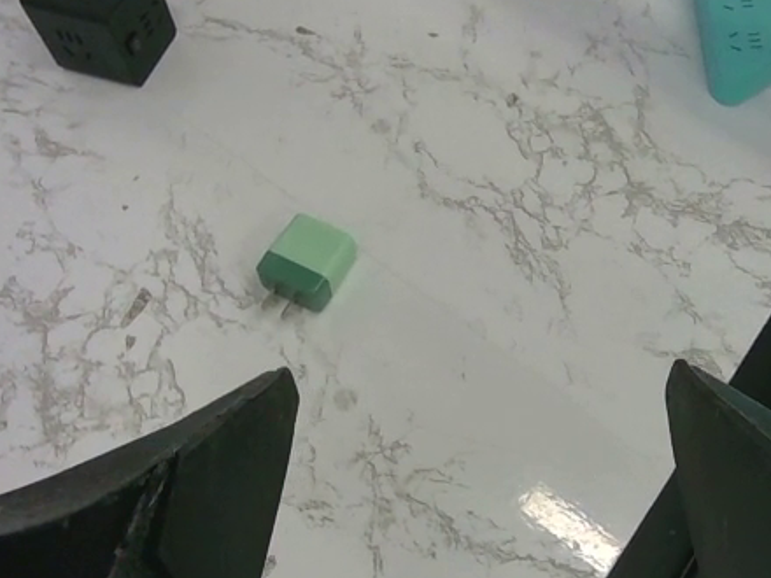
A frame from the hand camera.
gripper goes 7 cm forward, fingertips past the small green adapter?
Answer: no
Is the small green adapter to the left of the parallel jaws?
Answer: yes
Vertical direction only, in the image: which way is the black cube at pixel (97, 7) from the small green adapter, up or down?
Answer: up
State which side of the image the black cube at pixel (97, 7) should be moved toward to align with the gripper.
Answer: right
